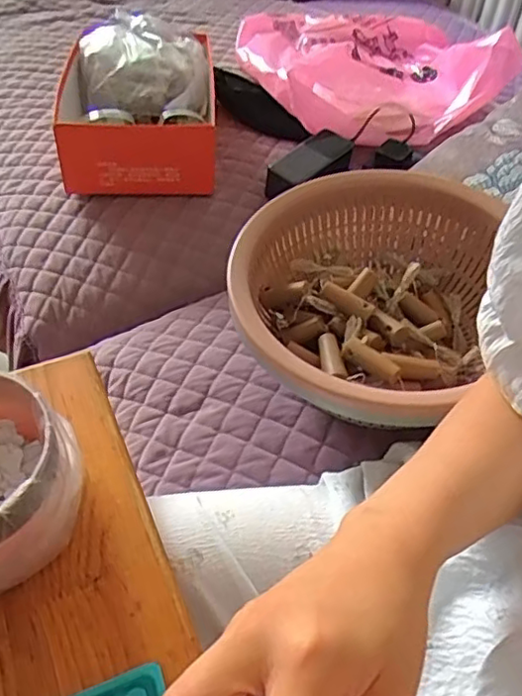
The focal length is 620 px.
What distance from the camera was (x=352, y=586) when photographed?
0.238 m

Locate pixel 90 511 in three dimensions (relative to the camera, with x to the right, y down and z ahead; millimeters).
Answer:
(-113, 108, 417)

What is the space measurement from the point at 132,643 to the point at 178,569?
0.058 metres

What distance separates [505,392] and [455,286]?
28.5cm

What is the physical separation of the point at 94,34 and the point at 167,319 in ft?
1.395

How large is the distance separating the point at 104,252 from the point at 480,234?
0.426 meters

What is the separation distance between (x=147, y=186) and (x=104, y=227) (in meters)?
0.076

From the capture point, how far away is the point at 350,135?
2.745ft

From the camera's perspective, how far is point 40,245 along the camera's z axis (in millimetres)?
761

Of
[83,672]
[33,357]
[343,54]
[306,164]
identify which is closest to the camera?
[83,672]

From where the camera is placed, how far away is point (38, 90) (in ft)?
3.224

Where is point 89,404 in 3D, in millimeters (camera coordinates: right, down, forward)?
(-130, 43, 475)

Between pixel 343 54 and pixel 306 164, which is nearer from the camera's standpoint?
pixel 306 164

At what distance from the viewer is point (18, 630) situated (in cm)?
36.9

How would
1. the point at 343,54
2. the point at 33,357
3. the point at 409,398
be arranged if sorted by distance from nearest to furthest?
the point at 409,398
the point at 33,357
the point at 343,54

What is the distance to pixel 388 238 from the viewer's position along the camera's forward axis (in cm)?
65.7

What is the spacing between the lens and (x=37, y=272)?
74.0cm

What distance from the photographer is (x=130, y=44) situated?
0.810m

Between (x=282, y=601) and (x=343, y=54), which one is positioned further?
(x=343, y=54)

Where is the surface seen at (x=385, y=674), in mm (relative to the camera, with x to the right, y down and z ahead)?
(43, 113, 221)

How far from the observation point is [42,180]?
0.832 meters

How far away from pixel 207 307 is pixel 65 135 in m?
0.262

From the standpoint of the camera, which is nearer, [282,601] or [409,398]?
[282,601]
